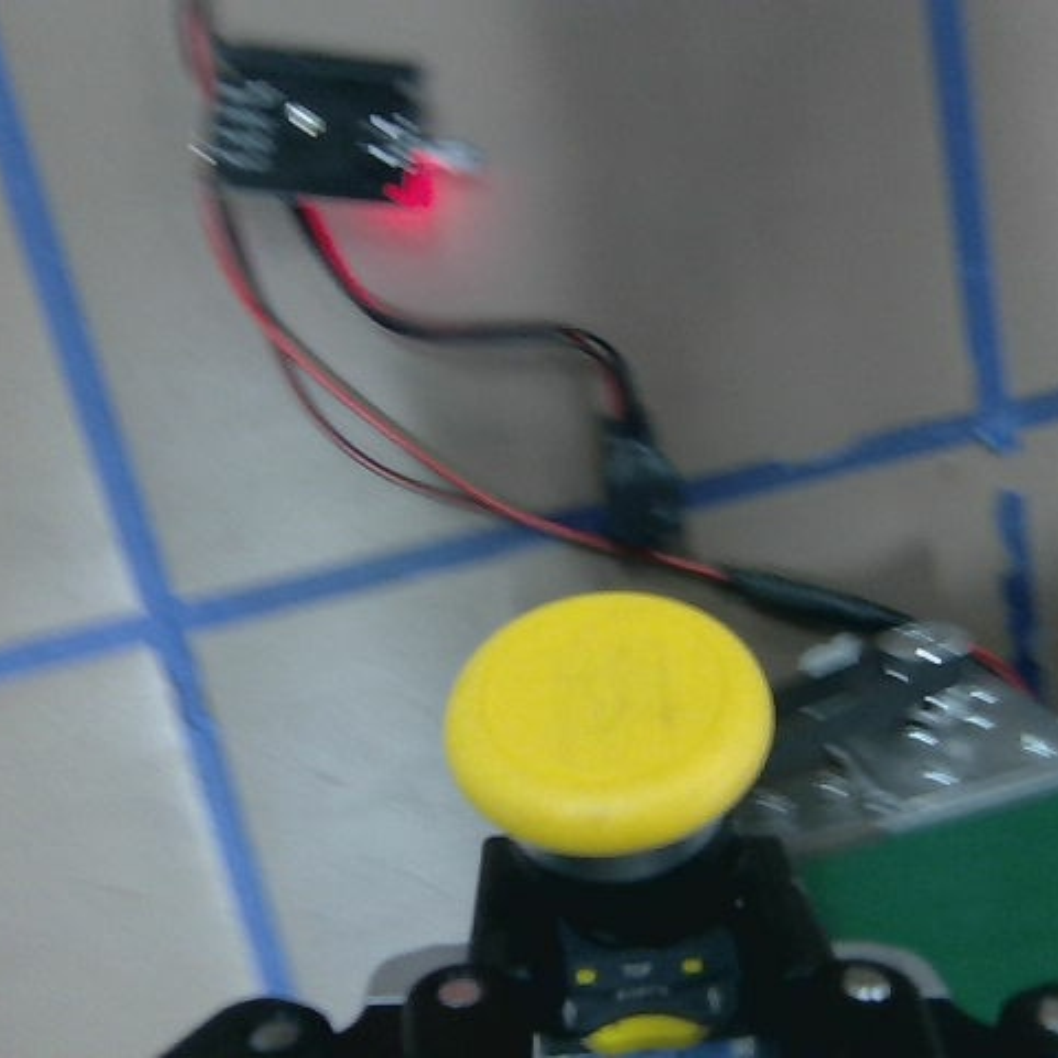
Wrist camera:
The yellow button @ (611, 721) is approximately 4.3 centimetres in width.
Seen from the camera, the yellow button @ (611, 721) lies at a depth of 13.2 centimetres.
